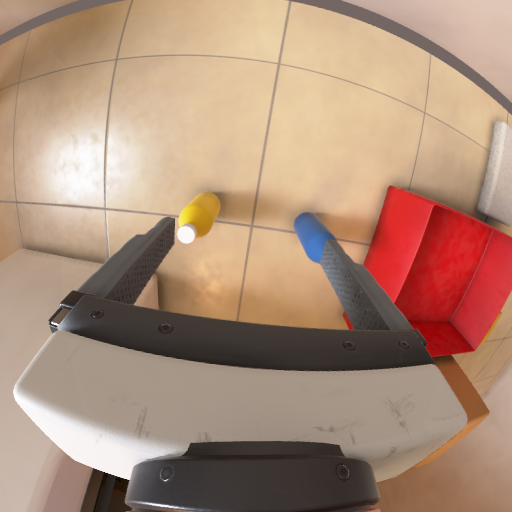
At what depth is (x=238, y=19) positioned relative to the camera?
406 millimetres

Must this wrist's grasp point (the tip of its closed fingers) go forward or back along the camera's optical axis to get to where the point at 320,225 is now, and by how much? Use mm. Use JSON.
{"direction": "forward", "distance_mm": 310}

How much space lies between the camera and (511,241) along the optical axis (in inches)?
21.46

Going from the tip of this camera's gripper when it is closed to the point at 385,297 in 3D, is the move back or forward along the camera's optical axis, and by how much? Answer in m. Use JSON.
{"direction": "back", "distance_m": 0.079}

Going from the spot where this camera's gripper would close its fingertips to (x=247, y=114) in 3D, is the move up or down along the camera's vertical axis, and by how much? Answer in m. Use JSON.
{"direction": "up", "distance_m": 0.319}

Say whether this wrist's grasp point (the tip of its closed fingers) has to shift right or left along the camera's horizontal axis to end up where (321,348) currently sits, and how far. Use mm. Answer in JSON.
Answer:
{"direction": "right", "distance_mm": 25}

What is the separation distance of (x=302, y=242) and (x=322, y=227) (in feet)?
0.176

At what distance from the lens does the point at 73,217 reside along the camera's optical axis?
607 mm

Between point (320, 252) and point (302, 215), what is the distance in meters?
0.176

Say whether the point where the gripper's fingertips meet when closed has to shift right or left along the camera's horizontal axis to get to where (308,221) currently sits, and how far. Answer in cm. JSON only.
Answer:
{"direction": "right", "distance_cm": 12.4}

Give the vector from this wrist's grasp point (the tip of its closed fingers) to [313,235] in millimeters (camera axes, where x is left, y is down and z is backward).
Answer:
(-119, -28, -275)

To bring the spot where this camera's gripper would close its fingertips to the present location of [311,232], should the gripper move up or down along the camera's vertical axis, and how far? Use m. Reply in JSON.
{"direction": "up", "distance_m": 0.035}

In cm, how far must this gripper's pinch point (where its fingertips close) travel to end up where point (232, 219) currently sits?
43.2

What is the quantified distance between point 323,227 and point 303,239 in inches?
1.96

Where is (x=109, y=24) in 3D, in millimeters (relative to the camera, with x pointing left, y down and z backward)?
(395, -624, -375)

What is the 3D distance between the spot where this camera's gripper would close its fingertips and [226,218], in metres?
0.433

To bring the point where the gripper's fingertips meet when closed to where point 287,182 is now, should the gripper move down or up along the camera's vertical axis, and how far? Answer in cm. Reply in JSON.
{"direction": "up", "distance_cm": 16.8}

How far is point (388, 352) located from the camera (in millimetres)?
72

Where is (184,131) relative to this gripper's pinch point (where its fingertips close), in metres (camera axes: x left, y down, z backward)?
(0.167, -0.287, -0.322)

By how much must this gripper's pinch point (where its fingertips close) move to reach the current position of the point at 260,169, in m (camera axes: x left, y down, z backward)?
(-0.016, -0.196, -0.368)
